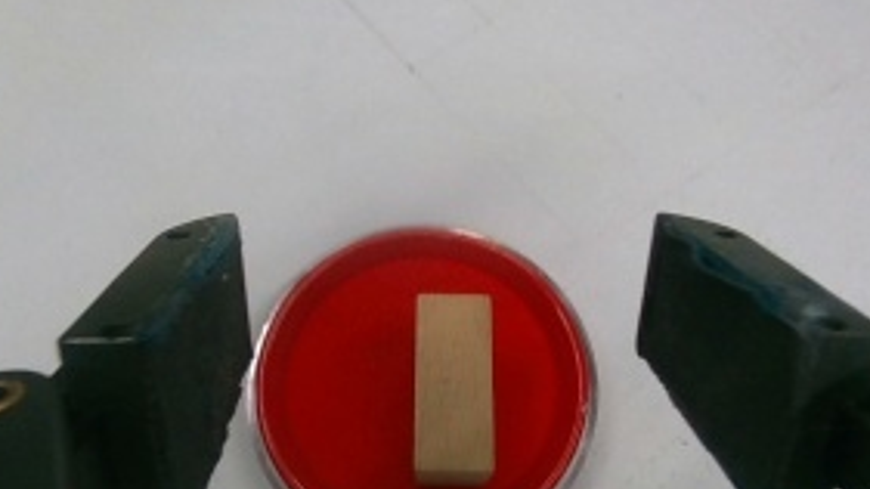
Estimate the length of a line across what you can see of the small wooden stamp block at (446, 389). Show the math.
Physical size ≈ 1.4 cm
Endpoints: (416, 389), (490, 389)
Apparent size = 490 - 416 = 74 px
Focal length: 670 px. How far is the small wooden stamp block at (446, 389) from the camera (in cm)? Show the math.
Depth = focal length · physical size / apparent size = 670 · 1.4 / 74 = 12.7 cm
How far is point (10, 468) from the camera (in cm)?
6.3
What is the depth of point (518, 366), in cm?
15.6
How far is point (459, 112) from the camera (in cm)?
19.7
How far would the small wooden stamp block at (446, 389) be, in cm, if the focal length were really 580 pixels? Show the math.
Depth = focal length · physical size / apparent size = 580 · 1.4 / 74 = 11.0 cm
